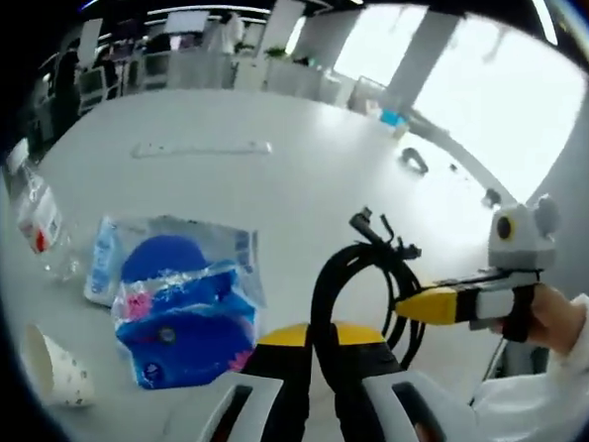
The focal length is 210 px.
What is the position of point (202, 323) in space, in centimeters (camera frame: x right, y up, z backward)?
(-8.2, -8.7, -15.5)

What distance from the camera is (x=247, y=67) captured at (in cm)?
221.7

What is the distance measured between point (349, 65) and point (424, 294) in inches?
165.29

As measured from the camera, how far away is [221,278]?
0.185 m

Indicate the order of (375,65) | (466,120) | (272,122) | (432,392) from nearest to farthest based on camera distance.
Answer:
(432,392)
(272,122)
(466,120)
(375,65)

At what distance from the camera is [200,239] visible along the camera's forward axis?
227mm

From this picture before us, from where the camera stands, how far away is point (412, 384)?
4.4cm

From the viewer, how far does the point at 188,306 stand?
158 mm

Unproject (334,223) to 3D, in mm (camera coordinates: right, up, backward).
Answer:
(62, -4, -325)

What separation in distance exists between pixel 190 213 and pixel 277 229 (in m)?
0.125

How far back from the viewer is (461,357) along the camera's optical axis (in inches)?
7.58

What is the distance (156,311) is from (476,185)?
1.637 meters

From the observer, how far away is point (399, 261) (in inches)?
5.30

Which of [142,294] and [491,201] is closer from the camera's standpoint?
[142,294]

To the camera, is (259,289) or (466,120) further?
(466,120)

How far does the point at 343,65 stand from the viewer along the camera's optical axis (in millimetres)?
3182

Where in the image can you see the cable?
(359,277)

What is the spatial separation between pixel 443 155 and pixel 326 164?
1.295m
